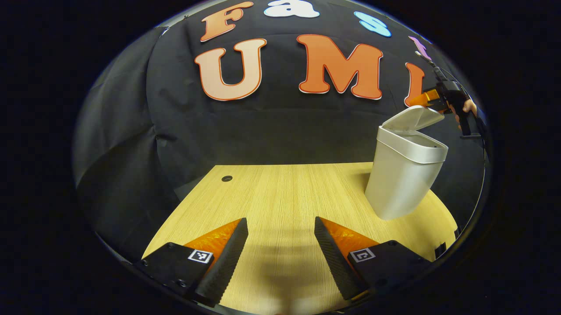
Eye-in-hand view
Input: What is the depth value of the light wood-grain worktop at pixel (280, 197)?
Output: 49.5 centimetres
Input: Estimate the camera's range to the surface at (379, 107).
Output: 46.4 centimetres
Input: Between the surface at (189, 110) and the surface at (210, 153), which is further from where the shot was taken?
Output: the surface at (210, 153)
